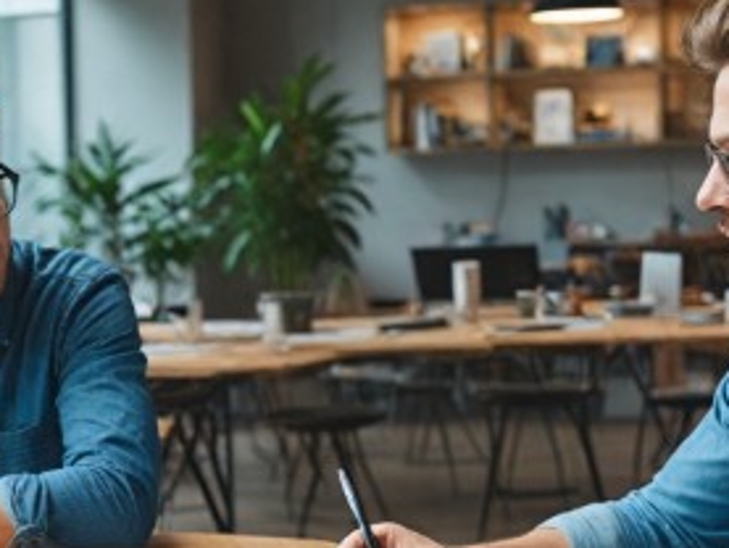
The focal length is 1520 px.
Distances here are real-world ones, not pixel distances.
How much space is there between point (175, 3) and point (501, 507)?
4.34 metres

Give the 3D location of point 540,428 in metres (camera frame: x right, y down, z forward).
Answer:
(1.03, 0.90, 8.81)

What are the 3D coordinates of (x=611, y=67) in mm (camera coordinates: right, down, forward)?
(1507, -1256, 9253)

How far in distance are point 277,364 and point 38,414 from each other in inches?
98.0

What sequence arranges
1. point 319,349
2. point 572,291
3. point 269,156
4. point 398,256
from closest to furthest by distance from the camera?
1. point 319,349
2. point 572,291
3. point 269,156
4. point 398,256

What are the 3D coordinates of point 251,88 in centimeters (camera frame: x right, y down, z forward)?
(-75, -123, 1017)

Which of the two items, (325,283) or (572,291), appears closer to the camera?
(572,291)

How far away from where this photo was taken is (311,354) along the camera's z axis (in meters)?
4.78

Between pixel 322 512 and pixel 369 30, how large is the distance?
4486 mm

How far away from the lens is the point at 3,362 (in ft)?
6.96

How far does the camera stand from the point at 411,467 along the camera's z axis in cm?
743

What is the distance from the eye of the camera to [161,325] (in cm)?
604

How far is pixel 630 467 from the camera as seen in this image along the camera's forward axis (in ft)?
24.1

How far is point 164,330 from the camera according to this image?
18.6 feet

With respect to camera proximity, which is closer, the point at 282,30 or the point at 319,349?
the point at 319,349

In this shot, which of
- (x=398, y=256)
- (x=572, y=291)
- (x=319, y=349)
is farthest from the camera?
(x=398, y=256)

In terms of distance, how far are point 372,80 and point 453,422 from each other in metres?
2.39

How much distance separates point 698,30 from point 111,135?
315 inches

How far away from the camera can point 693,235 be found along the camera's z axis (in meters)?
8.97

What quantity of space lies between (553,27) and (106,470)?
8065mm

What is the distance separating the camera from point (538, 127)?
9.49m

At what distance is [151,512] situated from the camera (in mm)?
1902
